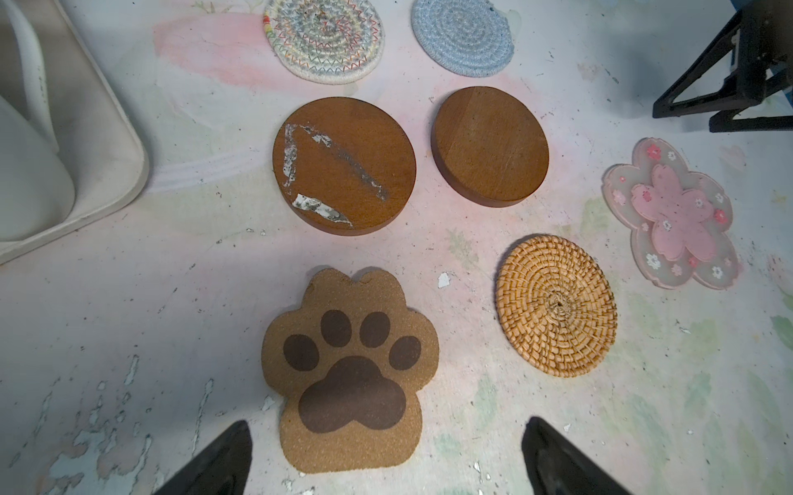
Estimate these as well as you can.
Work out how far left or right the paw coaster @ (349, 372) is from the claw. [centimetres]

Approximately 2.3 cm left.

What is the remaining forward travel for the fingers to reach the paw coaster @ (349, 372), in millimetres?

About 75 mm, forward only.

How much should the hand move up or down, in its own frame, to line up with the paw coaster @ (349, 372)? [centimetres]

It's 5.3 cm down.

